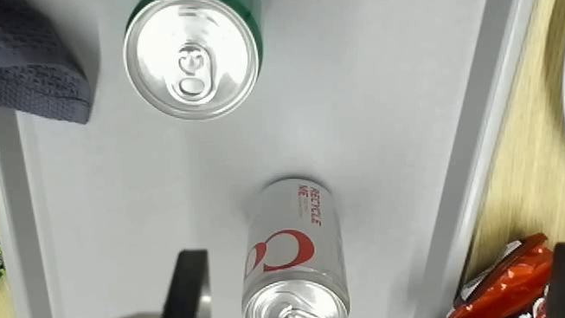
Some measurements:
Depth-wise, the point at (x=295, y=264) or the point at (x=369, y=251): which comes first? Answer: the point at (x=295, y=264)
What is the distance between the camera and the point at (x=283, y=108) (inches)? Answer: 14.9 inches
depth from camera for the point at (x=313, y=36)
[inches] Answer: 14.1 inches
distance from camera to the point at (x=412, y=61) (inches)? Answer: 14.4 inches
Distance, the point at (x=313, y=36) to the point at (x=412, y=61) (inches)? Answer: 2.3 inches
